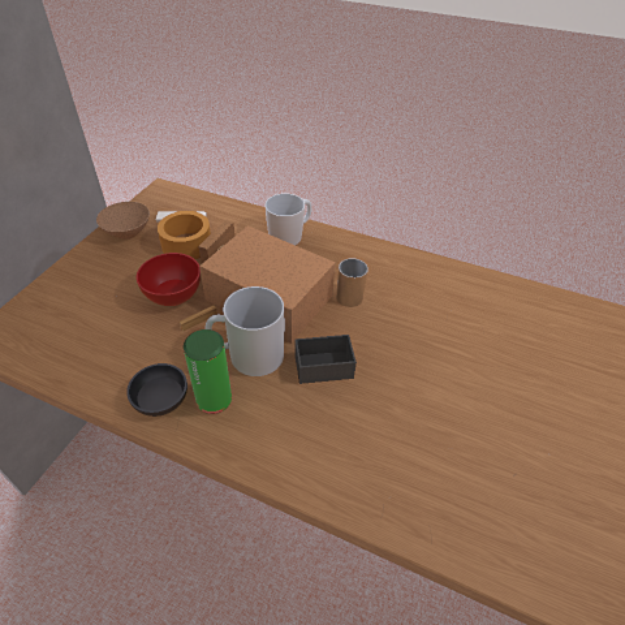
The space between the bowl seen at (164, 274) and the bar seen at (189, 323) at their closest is 0.03 m.
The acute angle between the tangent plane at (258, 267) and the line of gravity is 90°.
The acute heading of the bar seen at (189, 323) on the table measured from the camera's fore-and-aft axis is 51°.
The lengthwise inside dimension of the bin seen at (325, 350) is 0.08 m.
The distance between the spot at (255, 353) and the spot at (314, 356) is 0.11 m.
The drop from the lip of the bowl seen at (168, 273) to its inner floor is 0.05 m.
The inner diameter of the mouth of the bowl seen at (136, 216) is 0.10 m.
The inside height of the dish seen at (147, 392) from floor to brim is 0.02 m.
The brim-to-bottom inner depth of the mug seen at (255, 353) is 0.11 m.
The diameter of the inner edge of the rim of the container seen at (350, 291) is 0.05 m.
